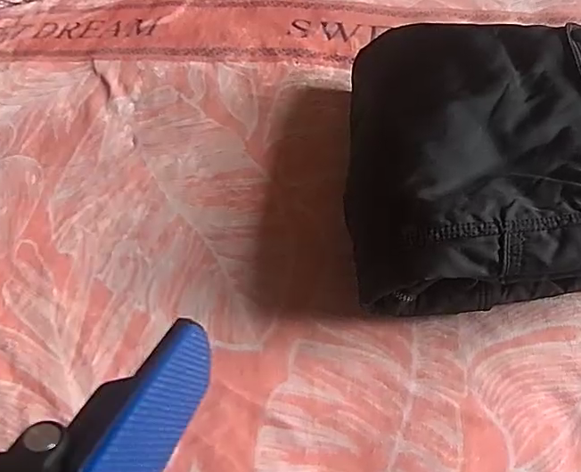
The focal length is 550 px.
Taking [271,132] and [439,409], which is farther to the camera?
[271,132]

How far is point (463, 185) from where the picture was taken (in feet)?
0.971

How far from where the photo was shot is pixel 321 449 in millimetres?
280

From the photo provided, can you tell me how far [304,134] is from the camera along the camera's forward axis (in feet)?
1.419

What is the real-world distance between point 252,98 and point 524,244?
0.278m

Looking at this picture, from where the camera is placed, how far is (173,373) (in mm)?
104

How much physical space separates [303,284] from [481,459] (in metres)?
0.153

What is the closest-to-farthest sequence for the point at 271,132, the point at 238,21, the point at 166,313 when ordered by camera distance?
1. the point at 166,313
2. the point at 271,132
3. the point at 238,21

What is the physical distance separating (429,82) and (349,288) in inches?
5.75

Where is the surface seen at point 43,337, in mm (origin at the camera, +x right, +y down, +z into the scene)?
(-177, 74, 354)

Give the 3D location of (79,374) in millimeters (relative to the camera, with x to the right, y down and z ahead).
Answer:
(-141, 92, 332)

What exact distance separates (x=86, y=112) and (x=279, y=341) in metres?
0.307

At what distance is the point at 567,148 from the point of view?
29.2 cm

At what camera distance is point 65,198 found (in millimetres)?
426

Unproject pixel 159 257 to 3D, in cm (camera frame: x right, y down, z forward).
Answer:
(-9.4, 1.7, 38.0)

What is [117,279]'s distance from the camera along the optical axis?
37.4 cm

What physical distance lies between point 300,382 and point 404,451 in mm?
70

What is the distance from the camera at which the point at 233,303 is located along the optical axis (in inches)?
13.63

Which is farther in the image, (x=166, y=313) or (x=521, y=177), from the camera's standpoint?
(x=166, y=313)

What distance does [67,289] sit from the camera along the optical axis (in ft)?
1.229

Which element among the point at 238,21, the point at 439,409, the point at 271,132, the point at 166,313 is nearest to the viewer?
the point at 439,409

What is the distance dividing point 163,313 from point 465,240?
197mm

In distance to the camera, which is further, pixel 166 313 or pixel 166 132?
pixel 166 132
